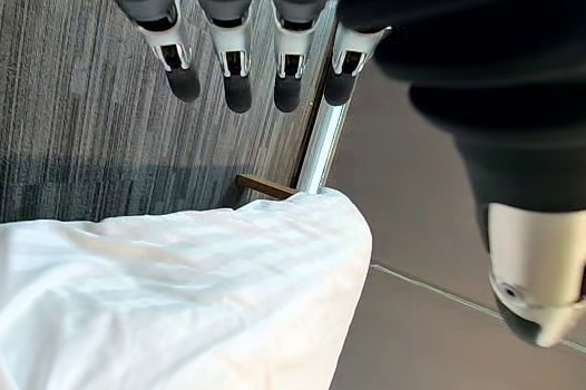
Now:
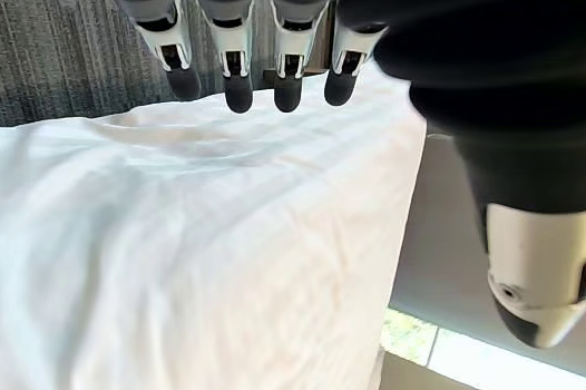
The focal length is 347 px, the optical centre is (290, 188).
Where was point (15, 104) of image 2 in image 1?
out of view
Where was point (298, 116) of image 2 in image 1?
[256, 247]
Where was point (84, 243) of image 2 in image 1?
[29, 378]
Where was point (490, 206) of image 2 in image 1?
on the gripper
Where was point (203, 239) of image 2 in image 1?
[140, 385]
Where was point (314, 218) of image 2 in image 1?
[247, 367]
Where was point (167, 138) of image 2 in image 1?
[133, 257]
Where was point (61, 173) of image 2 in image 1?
[27, 290]
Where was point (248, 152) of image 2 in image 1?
[204, 285]
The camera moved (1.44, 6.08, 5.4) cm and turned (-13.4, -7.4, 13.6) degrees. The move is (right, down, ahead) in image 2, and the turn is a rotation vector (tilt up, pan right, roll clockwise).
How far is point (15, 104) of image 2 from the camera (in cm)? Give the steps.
Match in image 1: out of view, so can't triangulate
Estimated depth ≈ 52.2 cm
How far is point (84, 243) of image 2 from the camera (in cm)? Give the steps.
Match in image 1: (29, 378)
Lens distortion: small
Corrected for the turn = (29, 378) rotated by (13.4, 7.4, -13.6) degrees = (148, 315)
Parallax in y = 315 - 243 = 72 px
Pixels from centre = 315 - 188 = 127 px
Depth = (focal length * move down - pixels from centre * move ahead) / parallax = (347 * 6.08 - 127 * 5.4) / 72 = (2109.76 - 685.8) / 72 = 1423.96 / 72 = 19.8 cm
